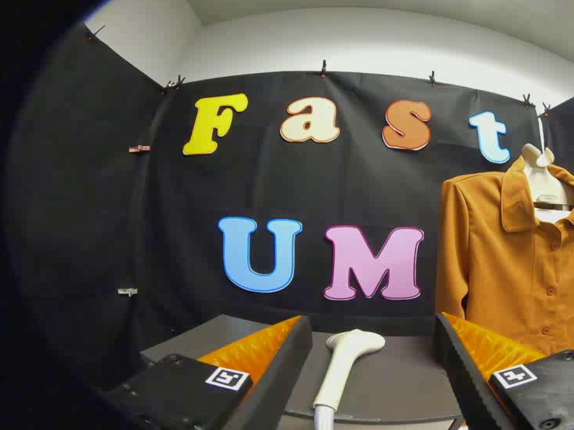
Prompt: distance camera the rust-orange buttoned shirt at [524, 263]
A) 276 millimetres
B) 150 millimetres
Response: A

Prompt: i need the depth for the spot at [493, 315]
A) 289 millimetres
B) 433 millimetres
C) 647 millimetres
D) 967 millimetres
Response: A

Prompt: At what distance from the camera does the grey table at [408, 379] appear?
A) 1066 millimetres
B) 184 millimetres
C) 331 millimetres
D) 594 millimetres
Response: C

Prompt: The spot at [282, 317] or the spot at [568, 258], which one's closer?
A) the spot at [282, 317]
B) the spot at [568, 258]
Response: B

